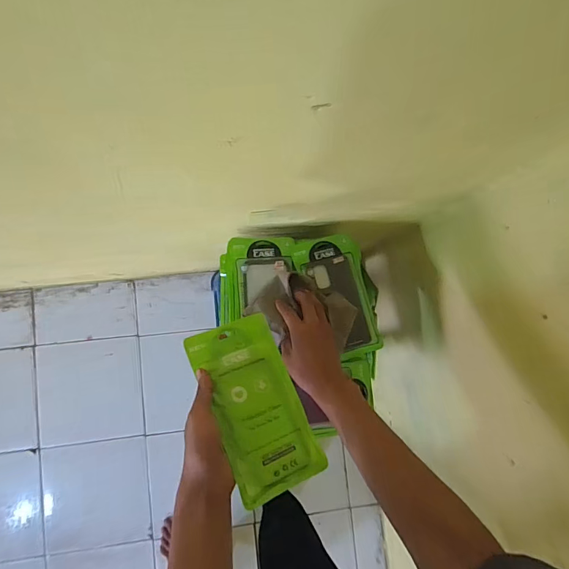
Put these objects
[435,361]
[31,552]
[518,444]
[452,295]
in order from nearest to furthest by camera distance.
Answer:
[518,444]
[452,295]
[435,361]
[31,552]

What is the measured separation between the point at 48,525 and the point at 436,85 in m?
1.520

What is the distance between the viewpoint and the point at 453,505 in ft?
1.351

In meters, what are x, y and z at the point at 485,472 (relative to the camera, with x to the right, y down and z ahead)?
(0.332, 0.311, 0.652)

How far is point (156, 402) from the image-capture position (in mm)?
1257

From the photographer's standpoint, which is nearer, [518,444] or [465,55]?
[465,55]

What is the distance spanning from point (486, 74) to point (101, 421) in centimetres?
133.6

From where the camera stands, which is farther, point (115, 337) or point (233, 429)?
point (115, 337)

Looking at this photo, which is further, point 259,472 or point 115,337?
point 115,337

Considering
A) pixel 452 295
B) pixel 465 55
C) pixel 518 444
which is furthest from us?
pixel 452 295

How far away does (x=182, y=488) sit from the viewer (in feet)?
1.392

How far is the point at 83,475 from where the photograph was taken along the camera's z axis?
127.0 cm

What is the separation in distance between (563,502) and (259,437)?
0.389m

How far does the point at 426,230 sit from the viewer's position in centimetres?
78.1

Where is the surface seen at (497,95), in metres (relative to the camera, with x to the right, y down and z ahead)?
(0.267, -0.237, 0.495)

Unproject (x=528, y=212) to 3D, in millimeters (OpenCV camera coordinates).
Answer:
(313, -92, 507)

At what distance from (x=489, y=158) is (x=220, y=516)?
0.554m

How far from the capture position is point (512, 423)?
1.879 ft

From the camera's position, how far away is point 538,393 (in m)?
0.515

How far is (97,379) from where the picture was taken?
125.3 centimetres

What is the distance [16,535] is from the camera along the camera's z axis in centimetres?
115.8

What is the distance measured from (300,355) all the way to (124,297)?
864 mm

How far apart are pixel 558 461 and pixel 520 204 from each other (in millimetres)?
329
